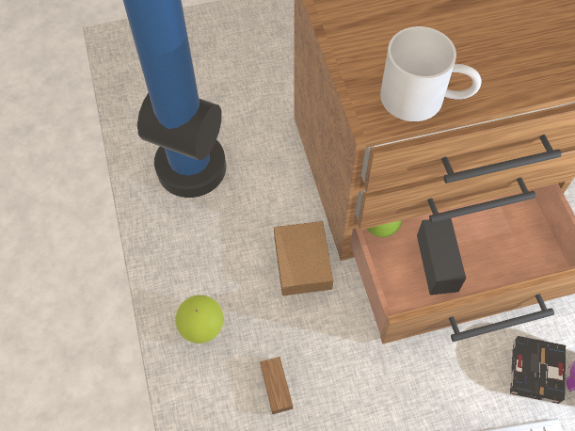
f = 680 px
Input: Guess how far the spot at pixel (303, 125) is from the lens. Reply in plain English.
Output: I'd say 1.150 metres.
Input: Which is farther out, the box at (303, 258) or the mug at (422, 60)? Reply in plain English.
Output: The farther one is the box.
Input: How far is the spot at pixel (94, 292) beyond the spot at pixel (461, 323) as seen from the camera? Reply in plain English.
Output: I'd say 1.046 metres.
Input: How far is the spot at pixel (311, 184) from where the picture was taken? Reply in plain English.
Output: I'd say 1.162 metres.
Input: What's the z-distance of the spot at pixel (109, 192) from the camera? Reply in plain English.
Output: The camera is 2.238 metres from the spot at pixel (109, 192).
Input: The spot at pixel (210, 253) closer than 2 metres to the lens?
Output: yes
